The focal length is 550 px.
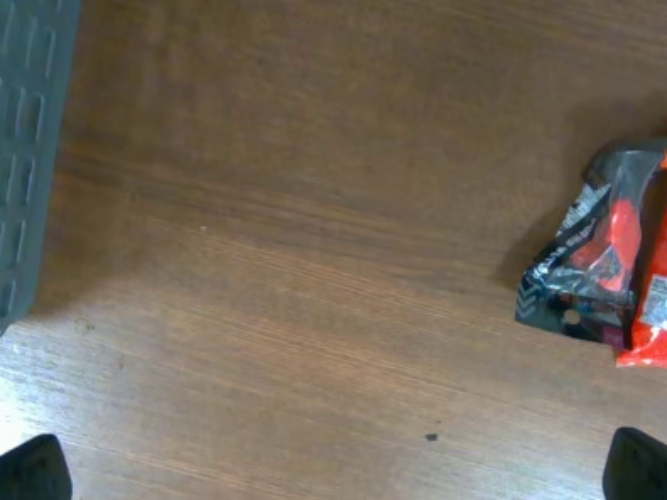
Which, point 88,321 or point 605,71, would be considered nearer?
point 605,71

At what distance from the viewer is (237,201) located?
36.6cm

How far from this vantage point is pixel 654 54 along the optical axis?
0.345 m

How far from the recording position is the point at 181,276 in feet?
1.217

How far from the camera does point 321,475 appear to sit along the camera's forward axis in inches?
14.68

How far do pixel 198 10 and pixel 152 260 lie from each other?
166mm

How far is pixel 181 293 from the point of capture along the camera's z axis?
0.371 m

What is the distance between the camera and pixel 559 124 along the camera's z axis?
351mm

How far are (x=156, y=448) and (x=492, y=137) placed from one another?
310 mm

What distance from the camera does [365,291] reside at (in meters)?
0.364

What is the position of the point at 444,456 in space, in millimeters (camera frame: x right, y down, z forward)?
(76, 141, 367)

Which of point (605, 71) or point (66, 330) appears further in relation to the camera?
point (66, 330)

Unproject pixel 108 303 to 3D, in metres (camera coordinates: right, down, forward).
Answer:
(-0.153, 0.036, 0.375)

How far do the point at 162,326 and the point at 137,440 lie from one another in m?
0.083

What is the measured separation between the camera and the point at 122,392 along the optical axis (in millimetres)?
378

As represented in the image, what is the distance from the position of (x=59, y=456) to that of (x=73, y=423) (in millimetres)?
330

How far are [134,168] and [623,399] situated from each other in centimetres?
36.1

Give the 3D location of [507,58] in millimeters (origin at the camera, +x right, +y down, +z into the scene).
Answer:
(111, -122, 351)

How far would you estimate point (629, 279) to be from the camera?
33.5cm

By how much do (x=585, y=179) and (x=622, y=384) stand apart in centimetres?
13.7
